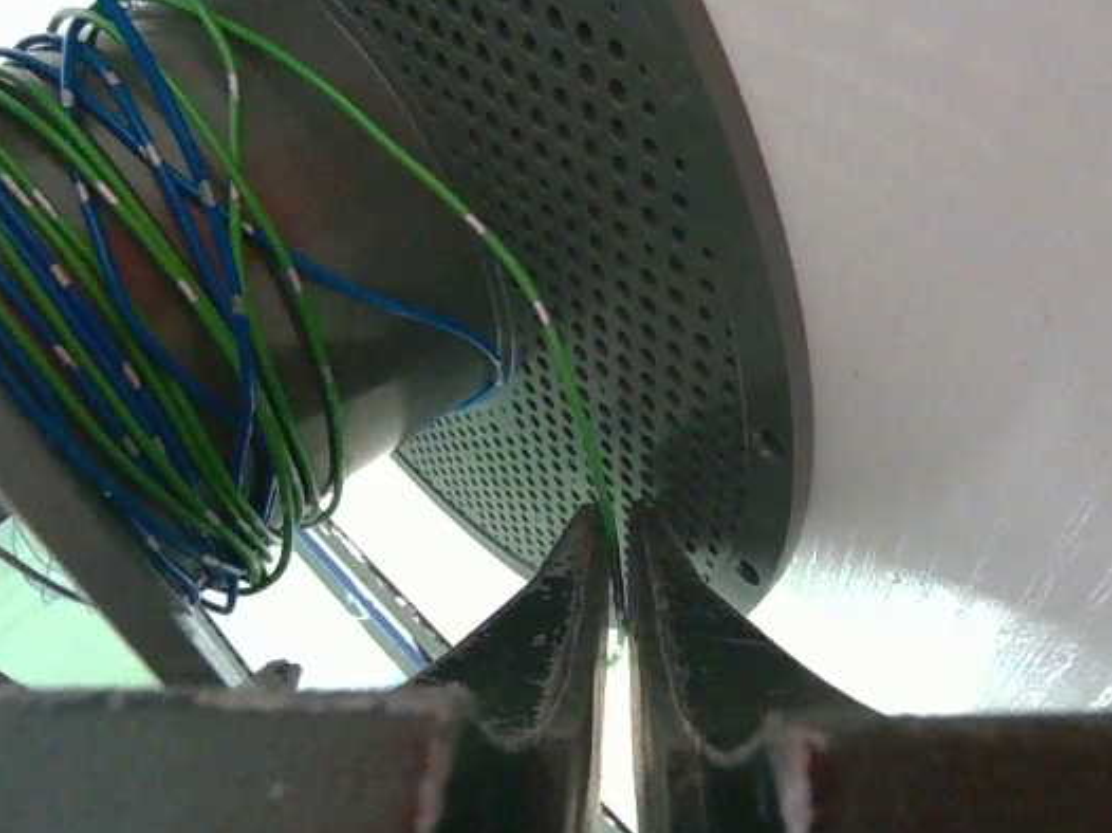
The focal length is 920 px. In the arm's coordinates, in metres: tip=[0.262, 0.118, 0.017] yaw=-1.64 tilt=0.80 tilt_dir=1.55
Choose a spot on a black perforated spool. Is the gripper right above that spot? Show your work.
Black perforated spool: at (525, 13)
Spot straight below the gripper: (648, 496)
Gap right in the picture: about -0.025 m
Gap up in the picture: about 0.073 m
Picture right, in the arm's axes = (cos(yaw), sin(yaw)) = (cos(-1.64), sin(-1.64)) = (-0.069, -0.998)
Picture up, in the arm's axes = (-sin(yaw), cos(yaw)) = (0.998, -0.069)
Move = gap right * picture right + gap up * picture up = -0.025 * (-0.069, -0.998) + 0.073 * (0.998, -0.069) = (0.075, 0.020) m
New position = tip + move = (0.262, 0.118) + (0.075, 0.020) = (0.337, 0.138) m
Length of the move = sqrt(0.075^2 + 0.020^2) = 0.078 m
Lined up (within 0.02 m)? 0.078 >= 0.02, so no
